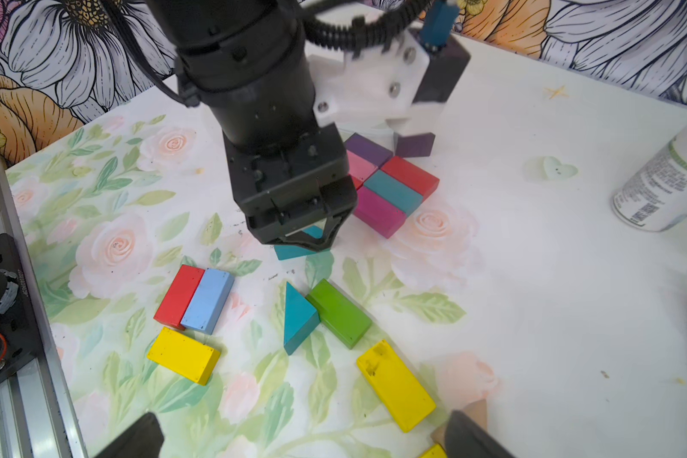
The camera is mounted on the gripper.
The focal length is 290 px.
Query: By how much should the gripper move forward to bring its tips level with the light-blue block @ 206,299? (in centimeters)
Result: Roughly 17.1 centimeters ahead of the tips.
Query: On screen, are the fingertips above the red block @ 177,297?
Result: No.
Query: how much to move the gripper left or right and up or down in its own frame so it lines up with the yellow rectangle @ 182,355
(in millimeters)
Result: To center the yellow rectangle @ 182,355 on the tool axis, the gripper moves 109 millimeters left and 100 millimeters down.
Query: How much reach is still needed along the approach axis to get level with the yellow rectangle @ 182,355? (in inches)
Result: It's 5.2 inches.
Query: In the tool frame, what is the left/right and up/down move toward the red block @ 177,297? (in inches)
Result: To center the red block @ 177,297 on the tool axis, the gripper moves 4.9 inches left and 2.8 inches down.
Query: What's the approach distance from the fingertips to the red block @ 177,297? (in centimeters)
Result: About 17.5 centimeters.
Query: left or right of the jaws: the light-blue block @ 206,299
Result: I'm going with left.
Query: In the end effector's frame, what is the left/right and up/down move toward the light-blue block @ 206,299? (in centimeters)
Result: It's 9.4 centimeters left and 7.0 centimeters down in the gripper's frame.
